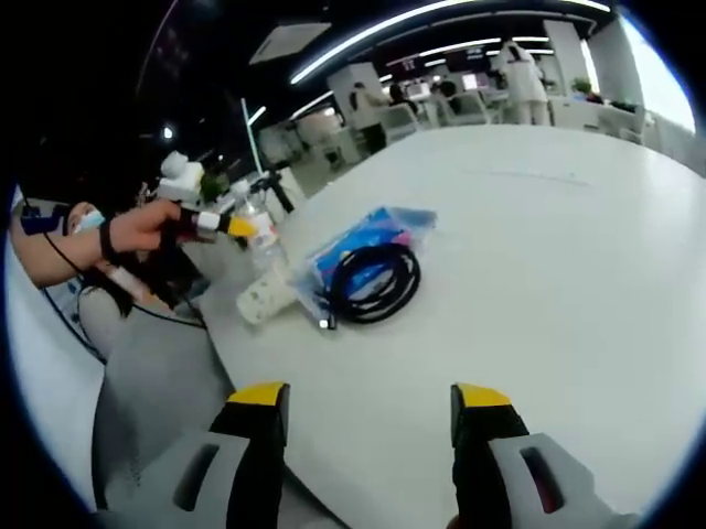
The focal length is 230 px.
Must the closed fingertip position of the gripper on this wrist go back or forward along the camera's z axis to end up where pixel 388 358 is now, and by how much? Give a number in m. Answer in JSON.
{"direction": "forward", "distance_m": 0.076}

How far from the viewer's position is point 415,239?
0.975 feet

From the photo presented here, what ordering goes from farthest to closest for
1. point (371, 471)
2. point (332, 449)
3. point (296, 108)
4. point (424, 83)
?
point (296, 108)
point (424, 83)
point (332, 449)
point (371, 471)

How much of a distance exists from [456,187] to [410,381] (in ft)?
1.20

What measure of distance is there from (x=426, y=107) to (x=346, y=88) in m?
1.62

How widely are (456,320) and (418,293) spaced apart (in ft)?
0.18

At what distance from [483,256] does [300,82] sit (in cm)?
514.1

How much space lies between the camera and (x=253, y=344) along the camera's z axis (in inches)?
11.37

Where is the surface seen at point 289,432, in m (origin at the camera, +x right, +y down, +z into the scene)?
(-0.070, 0.149, 0.175)

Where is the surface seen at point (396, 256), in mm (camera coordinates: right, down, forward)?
(39, -22, 277)

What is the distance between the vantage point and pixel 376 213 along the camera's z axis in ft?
1.05

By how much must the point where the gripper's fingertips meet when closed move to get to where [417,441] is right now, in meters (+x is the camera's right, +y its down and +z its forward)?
(0.028, 0.069, 0.010)

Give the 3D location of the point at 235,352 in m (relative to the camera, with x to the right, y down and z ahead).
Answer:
(-0.189, 0.114, 0.291)

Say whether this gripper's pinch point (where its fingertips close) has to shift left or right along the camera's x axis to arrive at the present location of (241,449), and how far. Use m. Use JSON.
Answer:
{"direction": "left", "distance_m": 0.050}

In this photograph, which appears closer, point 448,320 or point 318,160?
point 448,320

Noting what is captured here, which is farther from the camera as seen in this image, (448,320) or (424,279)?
(424,279)

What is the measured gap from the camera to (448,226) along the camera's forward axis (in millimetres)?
319

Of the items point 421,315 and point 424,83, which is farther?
point 424,83

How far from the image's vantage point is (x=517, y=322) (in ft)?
0.57

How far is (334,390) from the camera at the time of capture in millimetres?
197

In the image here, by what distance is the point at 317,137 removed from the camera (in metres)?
4.12

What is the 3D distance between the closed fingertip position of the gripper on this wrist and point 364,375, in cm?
8.2

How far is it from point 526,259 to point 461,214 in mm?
139

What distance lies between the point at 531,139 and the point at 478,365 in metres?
0.73

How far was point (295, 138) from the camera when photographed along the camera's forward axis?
13.448ft

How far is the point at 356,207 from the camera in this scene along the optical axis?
49.6 cm

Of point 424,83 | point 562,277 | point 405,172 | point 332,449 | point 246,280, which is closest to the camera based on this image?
point 332,449
